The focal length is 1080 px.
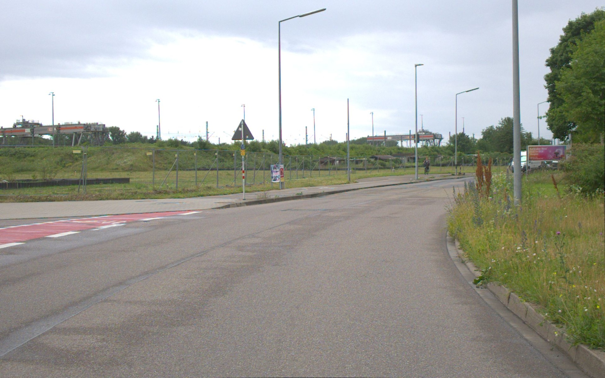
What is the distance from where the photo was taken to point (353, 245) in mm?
17732

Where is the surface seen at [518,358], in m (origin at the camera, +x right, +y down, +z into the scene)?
(1.60, 1.26, 7.92)

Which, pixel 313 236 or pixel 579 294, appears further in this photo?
pixel 313 236

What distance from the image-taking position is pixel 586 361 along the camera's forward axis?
25.4 feet

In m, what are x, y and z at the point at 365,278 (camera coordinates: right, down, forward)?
(0.78, 1.11, 12.94)

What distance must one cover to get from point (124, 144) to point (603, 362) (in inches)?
1388

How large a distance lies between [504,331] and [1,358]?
408cm

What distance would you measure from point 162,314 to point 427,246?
832cm

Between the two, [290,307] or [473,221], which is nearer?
[290,307]

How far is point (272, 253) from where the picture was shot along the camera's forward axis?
16245mm

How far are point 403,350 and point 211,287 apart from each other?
413 cm

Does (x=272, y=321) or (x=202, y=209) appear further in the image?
(x=202, y=209)

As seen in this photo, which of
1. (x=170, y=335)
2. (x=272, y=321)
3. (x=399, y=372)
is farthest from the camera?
(x=272, y=321)

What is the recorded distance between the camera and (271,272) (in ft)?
44.6

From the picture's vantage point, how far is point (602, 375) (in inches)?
286

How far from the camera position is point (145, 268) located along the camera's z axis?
1409 centimetres

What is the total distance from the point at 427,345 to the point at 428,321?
4.21ft

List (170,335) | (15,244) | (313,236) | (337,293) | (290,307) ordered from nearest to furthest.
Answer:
(170,335)
(290,307)
(337,293)
(15,244)
(313,236)

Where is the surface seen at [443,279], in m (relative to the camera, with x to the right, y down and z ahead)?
(1.73, 1.12, 13.01)

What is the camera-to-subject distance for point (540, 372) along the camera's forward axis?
7.41 metres

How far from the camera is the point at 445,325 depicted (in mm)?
9441

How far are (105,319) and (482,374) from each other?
3904 mm

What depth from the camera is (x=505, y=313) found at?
10.1 metres
